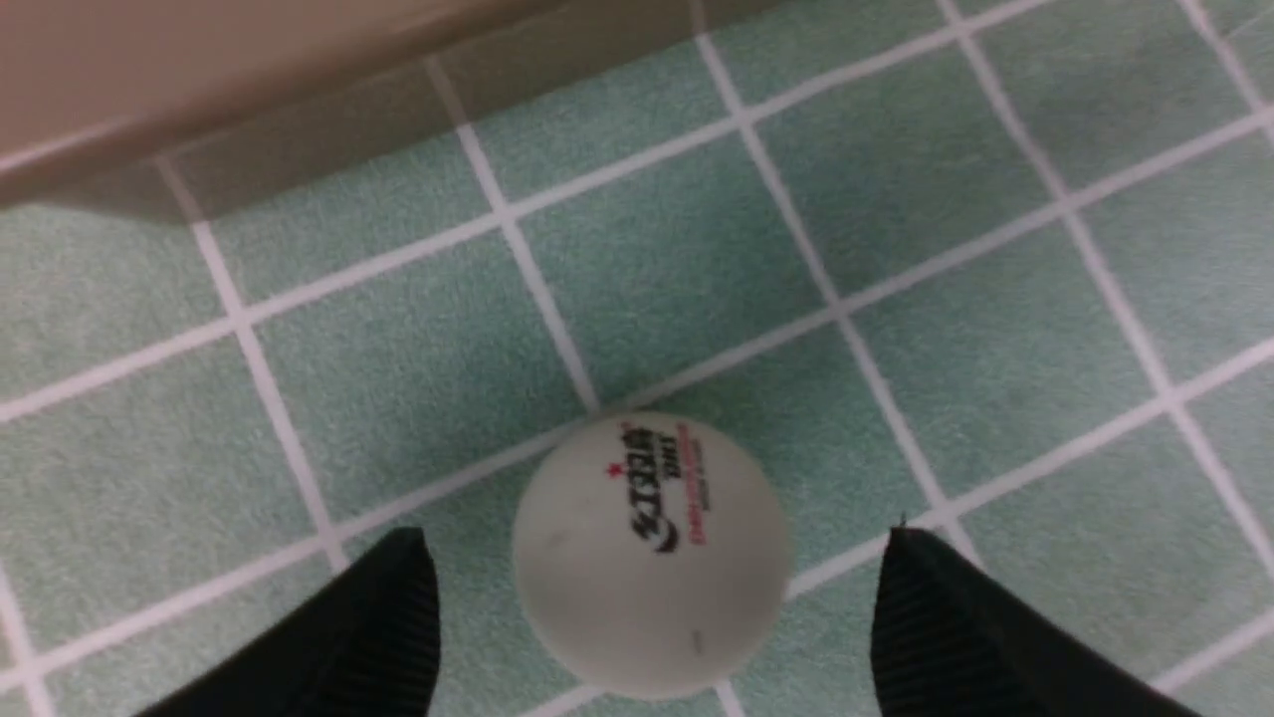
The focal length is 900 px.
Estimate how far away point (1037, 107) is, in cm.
18.0
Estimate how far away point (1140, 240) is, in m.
0.176
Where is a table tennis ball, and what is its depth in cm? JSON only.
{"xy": [652, 544], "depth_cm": 11.5}
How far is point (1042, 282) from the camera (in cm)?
17.2
